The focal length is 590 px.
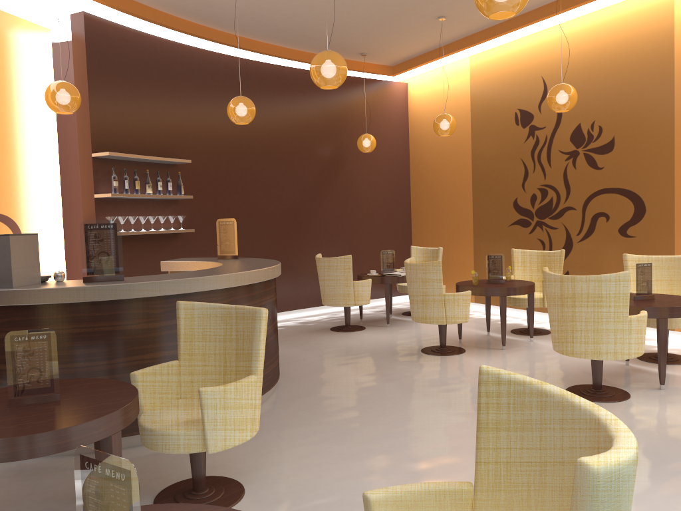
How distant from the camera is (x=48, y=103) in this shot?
5.18 meters

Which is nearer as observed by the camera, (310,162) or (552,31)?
(552,31)

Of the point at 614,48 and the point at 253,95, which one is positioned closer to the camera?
the point at 614,48

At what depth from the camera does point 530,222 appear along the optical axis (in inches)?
322

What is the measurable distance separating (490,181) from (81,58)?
18.6 ft

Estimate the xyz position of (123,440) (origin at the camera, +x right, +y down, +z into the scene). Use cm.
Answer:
(-143, 122, 389)

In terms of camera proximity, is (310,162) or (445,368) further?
(310,162)

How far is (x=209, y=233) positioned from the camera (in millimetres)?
7981

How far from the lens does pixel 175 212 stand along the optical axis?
7529 mm

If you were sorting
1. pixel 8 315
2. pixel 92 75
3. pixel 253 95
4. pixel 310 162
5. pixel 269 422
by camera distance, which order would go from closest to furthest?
1. pixel 8 315
2. pixel 269 422
3. pixel 92 75
4. pixel 253 95
5. pixel 310 162

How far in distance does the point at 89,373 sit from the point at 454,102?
7.22m

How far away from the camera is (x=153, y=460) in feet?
12.1

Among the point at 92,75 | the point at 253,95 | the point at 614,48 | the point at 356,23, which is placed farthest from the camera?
the point at 253,95

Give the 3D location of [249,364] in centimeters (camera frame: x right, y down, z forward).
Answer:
(-51, 61, 328)

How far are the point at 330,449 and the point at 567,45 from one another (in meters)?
6.15

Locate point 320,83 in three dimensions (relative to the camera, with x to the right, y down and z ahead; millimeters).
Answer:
(-152, -1333, 4573)

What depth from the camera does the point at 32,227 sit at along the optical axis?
6.61 m

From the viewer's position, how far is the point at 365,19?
7524mm

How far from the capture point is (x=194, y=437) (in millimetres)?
2864

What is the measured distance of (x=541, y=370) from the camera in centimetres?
549

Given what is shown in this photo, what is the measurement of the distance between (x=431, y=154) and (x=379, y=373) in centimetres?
524

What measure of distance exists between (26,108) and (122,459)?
654cm

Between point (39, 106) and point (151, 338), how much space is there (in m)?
4.21
